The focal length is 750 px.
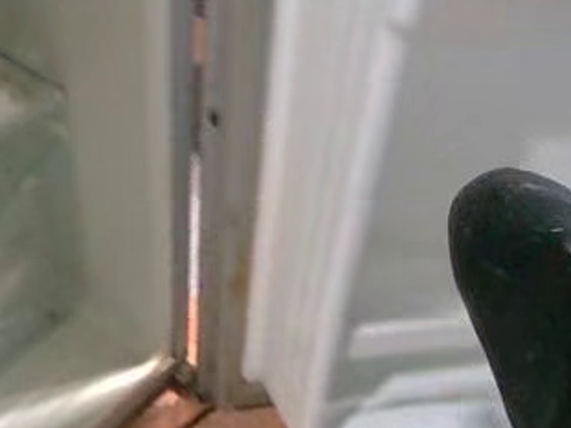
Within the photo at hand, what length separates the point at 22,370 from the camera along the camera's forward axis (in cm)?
59.8

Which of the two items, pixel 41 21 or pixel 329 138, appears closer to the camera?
pixel 329 138

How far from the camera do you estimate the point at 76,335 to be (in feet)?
2.064

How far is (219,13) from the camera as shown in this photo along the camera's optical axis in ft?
1.261

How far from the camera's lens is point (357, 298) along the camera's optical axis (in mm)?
441

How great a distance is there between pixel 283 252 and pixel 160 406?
0.268 m

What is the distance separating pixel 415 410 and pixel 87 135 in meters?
0.301

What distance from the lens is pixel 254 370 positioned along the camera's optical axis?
57.4cm

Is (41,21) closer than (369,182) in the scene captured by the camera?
No

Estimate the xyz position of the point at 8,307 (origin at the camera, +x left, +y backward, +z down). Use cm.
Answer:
(21.8, -56.9, 7.5)

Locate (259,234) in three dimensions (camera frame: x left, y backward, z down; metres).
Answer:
(0.017, -0.473, 0.012)

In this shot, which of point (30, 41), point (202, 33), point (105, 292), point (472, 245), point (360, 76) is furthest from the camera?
point (105, 292)

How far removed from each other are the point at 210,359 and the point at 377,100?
0.335 metres

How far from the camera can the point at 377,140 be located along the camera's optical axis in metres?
0.343

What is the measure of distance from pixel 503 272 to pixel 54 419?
548mm

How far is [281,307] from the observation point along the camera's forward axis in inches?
18.90

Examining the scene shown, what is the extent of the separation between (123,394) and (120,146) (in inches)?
8.94

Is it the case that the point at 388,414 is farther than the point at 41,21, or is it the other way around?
the point at 388,414

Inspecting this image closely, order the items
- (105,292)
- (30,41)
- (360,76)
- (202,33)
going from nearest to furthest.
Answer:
1. (360,76)
2. (202,33)
3. (30,41)
4. (105,292)

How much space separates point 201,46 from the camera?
0.403 metres

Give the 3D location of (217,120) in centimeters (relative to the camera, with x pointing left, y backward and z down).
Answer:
(4.0, -43.4, -5.5)

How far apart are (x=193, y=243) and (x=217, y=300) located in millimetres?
55

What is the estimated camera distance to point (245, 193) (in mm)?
459
